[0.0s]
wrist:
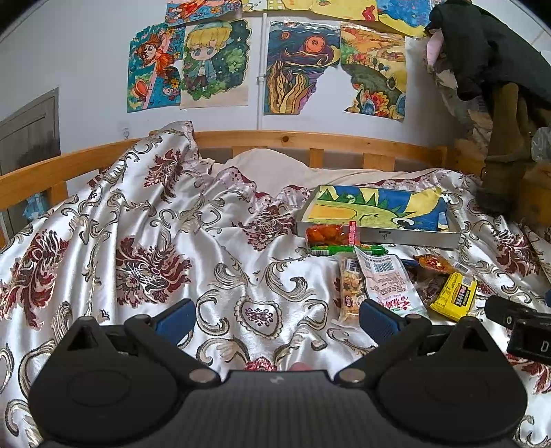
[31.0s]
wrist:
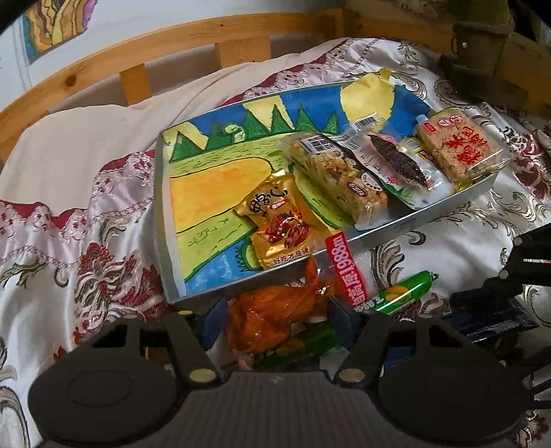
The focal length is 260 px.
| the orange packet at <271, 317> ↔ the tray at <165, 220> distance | 142 mm |
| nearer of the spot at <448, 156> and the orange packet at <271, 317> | the orange packet at <271, 317> |
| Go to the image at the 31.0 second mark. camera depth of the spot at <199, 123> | 307 mm |
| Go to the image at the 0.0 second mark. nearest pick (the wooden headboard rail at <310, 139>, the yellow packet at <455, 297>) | the yellow packet |
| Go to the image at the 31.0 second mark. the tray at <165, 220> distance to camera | 220 mm |
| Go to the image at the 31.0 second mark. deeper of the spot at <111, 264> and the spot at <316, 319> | the spot at <111, 264> |
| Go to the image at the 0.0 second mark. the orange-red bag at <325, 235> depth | 476 mm |
